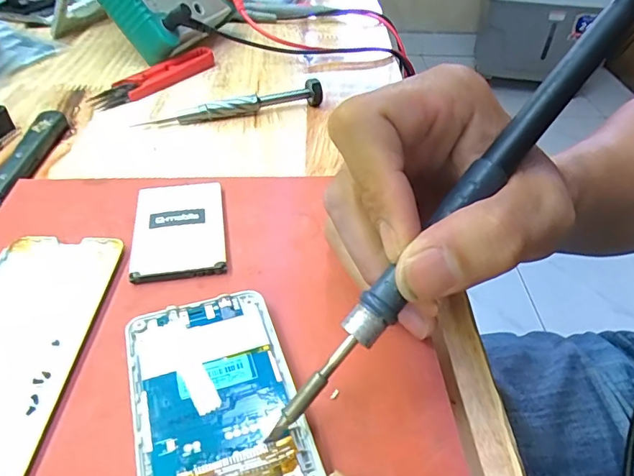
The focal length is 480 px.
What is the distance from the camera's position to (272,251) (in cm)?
21.6

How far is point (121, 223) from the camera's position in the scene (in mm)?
230

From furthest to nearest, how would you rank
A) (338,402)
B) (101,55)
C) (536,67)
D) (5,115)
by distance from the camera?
1. (536,67)
2. (101,55)
3. (5,115)
4. (338,402)

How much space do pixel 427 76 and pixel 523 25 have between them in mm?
2004

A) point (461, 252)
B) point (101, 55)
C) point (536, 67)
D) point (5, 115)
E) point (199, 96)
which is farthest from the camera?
point (536, 67)

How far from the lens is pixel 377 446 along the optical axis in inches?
5.93

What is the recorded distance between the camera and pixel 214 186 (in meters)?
0.243

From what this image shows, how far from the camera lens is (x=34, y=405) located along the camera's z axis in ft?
0.513

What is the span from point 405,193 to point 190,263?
10.4cm

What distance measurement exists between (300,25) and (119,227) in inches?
12.36

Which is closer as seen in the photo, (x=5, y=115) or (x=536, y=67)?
(x=5, y=115)

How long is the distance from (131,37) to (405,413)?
1.109 ft

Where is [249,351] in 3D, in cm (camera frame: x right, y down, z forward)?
(-2.4, 4.0, 16.7)

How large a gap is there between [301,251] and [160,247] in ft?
0.204

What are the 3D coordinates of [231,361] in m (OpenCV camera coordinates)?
(-0.029, 0.042, 0.164)

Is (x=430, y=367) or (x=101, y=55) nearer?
(x=430, y=367)

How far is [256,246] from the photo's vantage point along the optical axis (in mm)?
216

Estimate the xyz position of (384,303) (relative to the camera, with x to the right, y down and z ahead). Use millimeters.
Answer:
(20, 20, 145)

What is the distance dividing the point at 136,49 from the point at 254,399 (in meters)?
0.319

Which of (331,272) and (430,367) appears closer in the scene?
(430,367)

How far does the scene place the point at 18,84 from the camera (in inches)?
13.59

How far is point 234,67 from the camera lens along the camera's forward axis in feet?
1.235

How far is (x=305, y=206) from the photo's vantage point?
0.784ft
